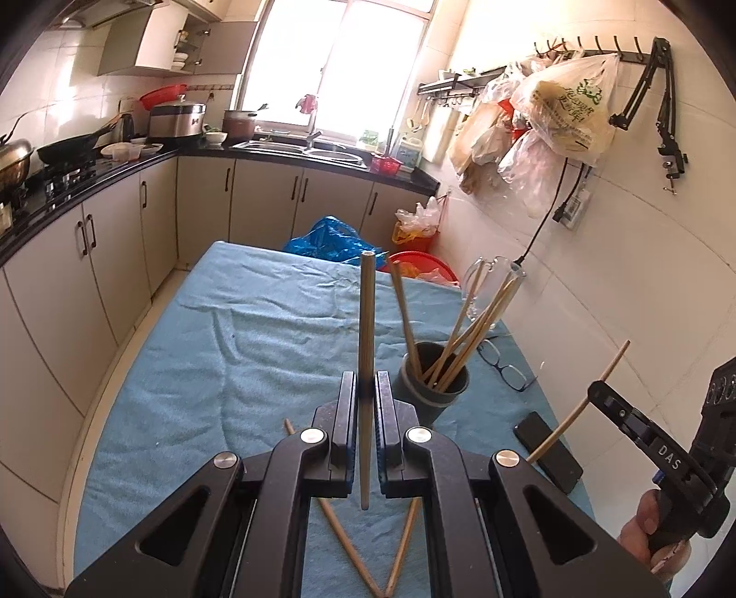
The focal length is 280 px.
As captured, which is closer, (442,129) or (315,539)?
(315,539)

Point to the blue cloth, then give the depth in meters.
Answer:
[193,350], 0.336 meters

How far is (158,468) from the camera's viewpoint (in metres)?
0.198

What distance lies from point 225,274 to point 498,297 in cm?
46.1

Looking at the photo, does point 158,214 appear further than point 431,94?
No

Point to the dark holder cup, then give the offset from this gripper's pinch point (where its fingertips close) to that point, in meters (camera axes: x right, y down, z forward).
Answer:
(431, 395), offset (0.069, 0.059, 0.155)

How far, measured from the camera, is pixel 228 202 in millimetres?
1318

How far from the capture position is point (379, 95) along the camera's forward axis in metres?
1.551

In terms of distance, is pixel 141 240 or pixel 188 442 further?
pixel 141 240

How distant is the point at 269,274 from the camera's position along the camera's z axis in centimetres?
52.8

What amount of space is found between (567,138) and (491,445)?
65.7cm

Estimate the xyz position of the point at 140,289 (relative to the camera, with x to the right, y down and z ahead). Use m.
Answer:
(-1.110, -0.087, 1.063)

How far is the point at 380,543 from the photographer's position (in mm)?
216

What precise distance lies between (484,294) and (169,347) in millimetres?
600

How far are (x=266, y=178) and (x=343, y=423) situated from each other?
1.465 m

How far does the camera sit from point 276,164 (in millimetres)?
1243

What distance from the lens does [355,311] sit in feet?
1.684

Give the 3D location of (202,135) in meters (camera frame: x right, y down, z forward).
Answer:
(-0.949, -0.996, 1.214)

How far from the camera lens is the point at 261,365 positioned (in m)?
0.360
